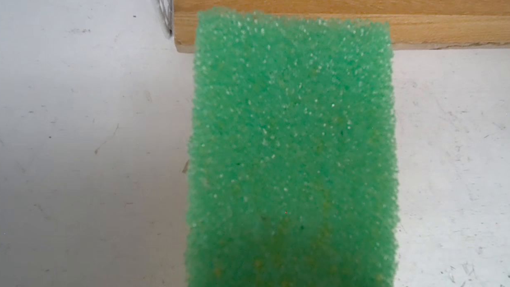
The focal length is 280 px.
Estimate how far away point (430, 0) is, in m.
0.21
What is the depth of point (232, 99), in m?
0.09
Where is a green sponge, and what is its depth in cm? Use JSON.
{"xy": [291, 217], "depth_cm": 8.3}
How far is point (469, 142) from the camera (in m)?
0.21
